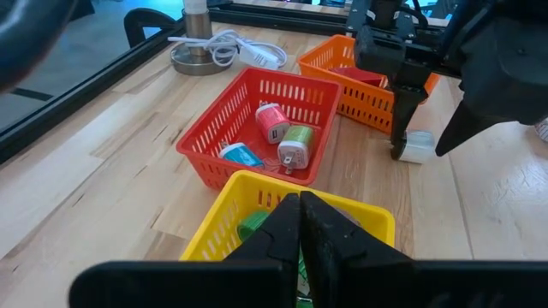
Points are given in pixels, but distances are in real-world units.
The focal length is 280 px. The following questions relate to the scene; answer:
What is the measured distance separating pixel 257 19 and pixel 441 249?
519 millimetres

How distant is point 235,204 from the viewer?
203 mm

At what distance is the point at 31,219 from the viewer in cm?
23.6

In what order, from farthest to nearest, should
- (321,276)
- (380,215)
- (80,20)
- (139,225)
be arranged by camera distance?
(80,20), (139,225), (380,215), (321,276)

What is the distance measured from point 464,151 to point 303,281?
0.245 metres

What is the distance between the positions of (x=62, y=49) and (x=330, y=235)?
120.17 inches

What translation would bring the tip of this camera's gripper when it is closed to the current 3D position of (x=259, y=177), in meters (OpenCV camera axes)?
(-0.022, -0.004, 0.088)

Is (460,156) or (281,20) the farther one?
(281,20)

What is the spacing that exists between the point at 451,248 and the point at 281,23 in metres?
0.492

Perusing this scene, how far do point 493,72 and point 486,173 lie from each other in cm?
17.0

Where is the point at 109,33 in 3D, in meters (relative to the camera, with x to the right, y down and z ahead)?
(-1.573, -1.163, 2.592)

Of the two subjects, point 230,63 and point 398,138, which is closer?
point 398,138

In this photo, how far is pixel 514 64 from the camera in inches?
6.03

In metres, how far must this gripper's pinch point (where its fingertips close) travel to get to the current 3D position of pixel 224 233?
0.101

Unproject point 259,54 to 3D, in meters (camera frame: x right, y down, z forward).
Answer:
(-0.024, -0.149, 0.401)

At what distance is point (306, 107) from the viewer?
320 mm

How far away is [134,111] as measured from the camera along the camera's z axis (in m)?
0.349

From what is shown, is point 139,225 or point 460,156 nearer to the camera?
point 139,225

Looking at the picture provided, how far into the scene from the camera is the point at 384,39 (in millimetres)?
217

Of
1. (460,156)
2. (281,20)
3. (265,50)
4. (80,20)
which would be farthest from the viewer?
(80,20)

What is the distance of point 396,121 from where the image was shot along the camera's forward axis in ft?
0.845

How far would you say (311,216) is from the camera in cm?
8.5

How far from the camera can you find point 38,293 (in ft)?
0.636

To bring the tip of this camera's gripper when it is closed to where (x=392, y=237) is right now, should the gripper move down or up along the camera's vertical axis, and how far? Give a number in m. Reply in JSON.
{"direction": "down", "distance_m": 0.029}

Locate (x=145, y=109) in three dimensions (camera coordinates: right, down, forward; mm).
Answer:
(-167, -60, 353)

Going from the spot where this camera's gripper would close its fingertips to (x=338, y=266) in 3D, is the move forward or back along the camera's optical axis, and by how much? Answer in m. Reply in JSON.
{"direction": "back", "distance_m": 0.048}

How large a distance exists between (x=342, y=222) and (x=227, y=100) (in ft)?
0.756
